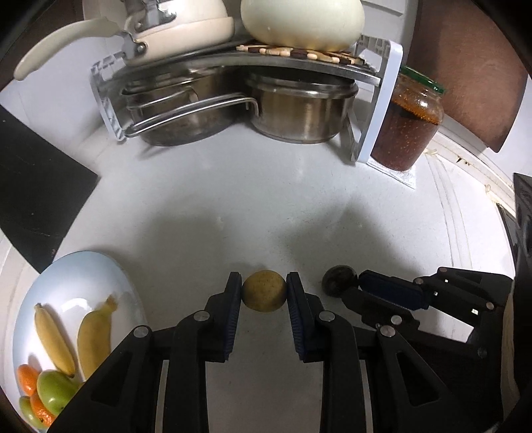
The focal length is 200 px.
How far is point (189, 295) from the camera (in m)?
0.155
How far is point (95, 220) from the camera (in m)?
0.196
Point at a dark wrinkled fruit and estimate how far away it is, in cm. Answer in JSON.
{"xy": [340, 277], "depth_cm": 13.8}
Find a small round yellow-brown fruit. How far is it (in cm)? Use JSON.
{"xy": [265, 287], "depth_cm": 10.9}
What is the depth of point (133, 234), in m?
0.186
